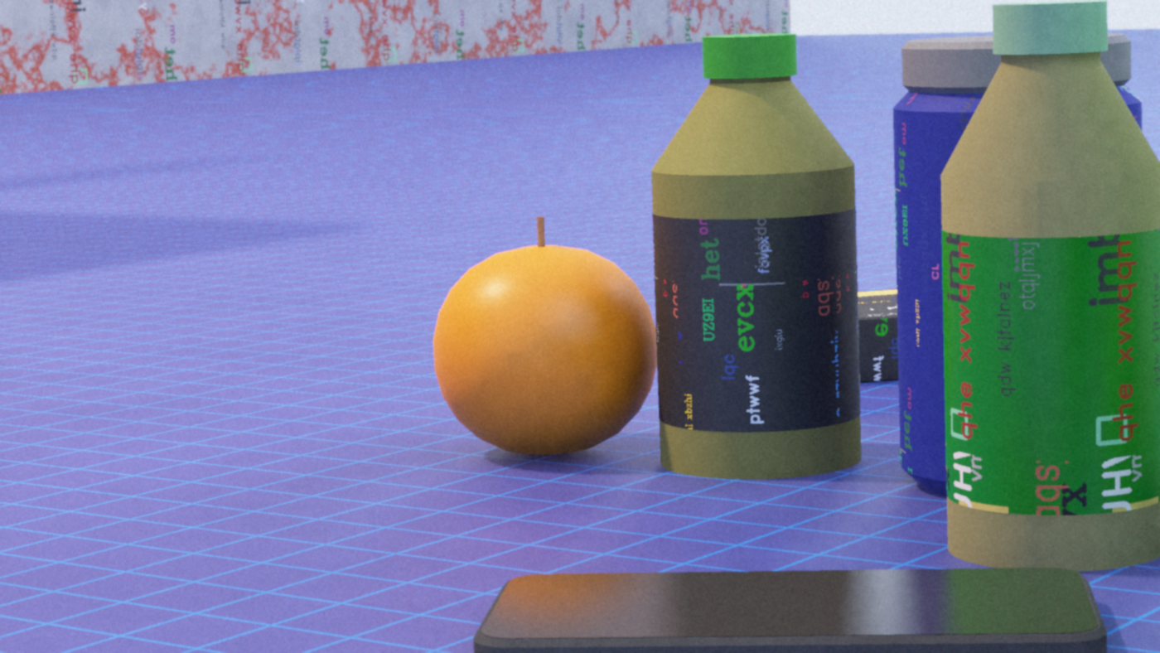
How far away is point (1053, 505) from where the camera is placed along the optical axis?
70.0 cm

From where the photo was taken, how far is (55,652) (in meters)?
0.655

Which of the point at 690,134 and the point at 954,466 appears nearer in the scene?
the point at 954,466

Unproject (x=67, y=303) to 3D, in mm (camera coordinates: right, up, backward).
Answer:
(-264, 12, -1388)

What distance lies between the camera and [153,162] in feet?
8.161

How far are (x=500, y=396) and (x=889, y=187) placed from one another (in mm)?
1084

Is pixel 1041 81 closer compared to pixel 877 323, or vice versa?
pixel 1041 81

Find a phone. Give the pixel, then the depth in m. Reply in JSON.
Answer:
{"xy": [797, 612], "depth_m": 0.633}

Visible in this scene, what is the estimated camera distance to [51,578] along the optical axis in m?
0.738

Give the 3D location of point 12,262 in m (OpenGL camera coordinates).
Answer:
(-0.341, 0.038, -1.613)

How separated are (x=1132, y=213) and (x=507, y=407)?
9.76 inches

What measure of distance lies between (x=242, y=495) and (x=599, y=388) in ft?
0.393

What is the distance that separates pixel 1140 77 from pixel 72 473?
2756mm

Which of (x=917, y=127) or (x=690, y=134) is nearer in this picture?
(x=917, y=127)

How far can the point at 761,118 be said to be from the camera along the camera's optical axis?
2.758 ft

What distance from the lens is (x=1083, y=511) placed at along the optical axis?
2.294 ft

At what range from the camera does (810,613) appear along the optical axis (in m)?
0.632

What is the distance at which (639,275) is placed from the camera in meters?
1.421
